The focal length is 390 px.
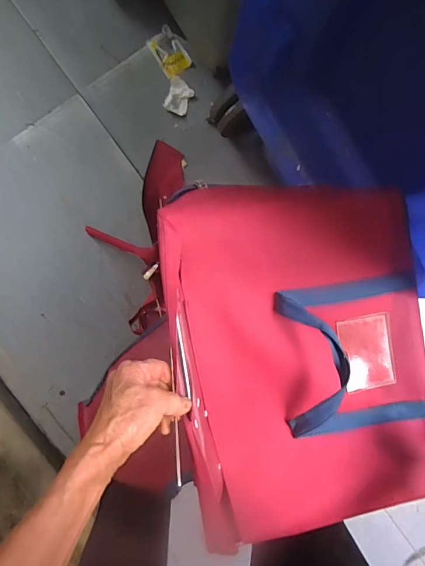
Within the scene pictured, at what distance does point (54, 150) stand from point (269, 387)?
83.9cm

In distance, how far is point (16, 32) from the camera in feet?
3.319

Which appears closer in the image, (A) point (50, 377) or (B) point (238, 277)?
(B) point (238, 277)

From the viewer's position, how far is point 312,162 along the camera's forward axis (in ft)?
2.133

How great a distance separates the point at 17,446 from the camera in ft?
3.114

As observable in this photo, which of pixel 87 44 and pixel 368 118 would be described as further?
pixel 87 44

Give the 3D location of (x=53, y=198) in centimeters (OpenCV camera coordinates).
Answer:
(-40.5, -21.6, 100.3)

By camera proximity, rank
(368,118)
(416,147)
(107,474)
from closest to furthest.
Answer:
(107,474)
(416,147)
(368,118)

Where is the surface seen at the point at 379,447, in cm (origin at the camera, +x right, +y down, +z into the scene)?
(21.0, 20.6, 49.5)

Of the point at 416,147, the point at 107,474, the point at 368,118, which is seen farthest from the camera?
the point at 368,118

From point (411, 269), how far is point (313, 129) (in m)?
0.269

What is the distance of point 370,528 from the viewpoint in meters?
1.082

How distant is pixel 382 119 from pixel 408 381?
32.8 cm

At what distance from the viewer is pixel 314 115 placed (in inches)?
23.09

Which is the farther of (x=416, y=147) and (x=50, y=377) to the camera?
(x=50, y=377)

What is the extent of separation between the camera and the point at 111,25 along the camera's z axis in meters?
1.033

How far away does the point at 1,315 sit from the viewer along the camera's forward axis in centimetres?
98.1

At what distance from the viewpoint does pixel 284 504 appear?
0.472m

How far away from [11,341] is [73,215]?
1.157ft

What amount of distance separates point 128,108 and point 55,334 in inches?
23.95

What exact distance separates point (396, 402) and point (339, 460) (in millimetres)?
101

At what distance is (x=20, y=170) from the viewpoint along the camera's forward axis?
3.271 ft

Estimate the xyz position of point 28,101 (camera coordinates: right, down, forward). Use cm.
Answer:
(-46.8, -46.2, 100.3)
